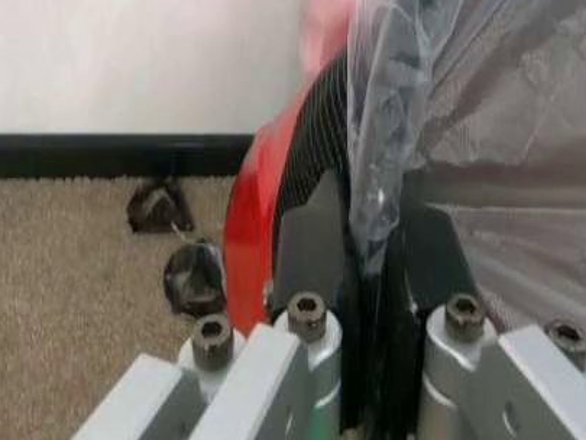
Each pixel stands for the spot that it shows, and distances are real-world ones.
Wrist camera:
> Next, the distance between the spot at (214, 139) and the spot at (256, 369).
415 mm
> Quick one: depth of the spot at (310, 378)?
84 mm
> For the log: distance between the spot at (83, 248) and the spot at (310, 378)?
445 mm
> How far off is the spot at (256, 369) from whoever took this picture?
74 mm
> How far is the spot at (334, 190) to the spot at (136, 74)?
331 mm
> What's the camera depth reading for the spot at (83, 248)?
476 mm
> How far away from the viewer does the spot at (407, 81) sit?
104 mm
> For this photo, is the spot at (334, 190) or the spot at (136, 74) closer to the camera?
The spot at (334, 190)
